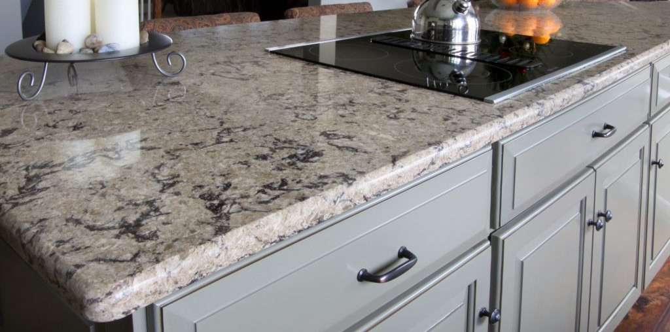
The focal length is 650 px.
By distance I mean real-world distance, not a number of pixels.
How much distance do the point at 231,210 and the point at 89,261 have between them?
0.49 ft

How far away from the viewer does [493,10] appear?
2.39 meters

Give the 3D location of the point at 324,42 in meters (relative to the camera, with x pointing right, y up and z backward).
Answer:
(-0.03, 0.29, -1.54)

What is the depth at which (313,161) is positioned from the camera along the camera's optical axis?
783 mm

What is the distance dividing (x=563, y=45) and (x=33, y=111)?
119cm

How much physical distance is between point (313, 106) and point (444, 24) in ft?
2.03

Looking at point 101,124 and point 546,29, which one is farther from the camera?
point 546,29

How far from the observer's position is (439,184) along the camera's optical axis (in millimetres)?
891

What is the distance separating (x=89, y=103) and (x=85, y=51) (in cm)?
8

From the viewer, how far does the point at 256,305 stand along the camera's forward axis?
2.17 ft

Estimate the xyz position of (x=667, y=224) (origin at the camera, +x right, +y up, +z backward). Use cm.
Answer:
(107, -19, -208)

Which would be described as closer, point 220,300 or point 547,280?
point 220,300

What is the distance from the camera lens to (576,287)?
55.9 inches

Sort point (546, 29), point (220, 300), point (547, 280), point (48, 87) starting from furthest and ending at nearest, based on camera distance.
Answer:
point (546, 29) > point (547, 280) > point (48, 87) > point (220, 300)

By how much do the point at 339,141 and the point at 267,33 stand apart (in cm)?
86

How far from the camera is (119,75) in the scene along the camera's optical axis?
1167mm

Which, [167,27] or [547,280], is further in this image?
[167,27]

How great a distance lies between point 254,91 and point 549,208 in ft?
1.89

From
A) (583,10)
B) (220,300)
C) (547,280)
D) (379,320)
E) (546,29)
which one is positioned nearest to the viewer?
(220,300)

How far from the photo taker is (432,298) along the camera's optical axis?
93 centimetres

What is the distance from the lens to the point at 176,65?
1.26 m

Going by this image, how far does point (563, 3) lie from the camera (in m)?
2.64

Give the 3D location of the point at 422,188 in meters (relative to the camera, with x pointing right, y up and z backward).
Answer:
(0.12, -0.03, -0.86)
